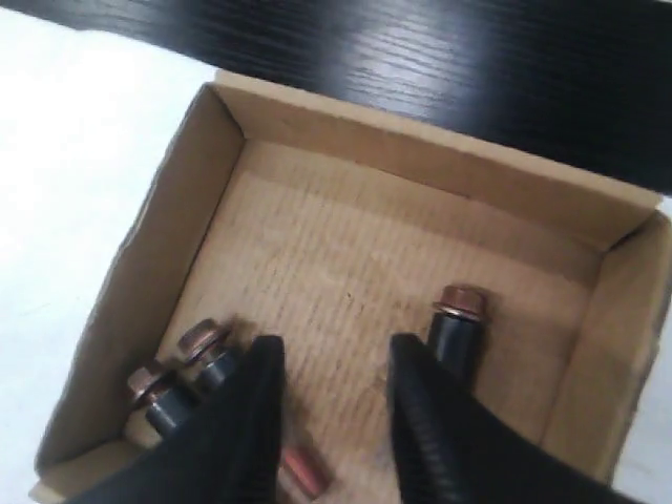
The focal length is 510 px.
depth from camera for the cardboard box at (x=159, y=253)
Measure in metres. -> 0.200 metres
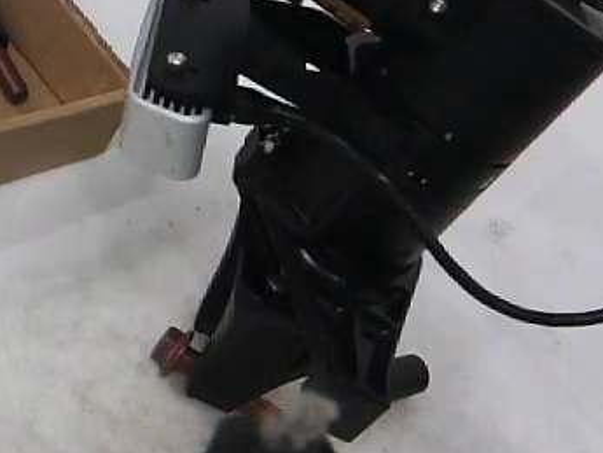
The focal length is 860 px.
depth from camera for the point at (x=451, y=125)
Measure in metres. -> 0.246 metres
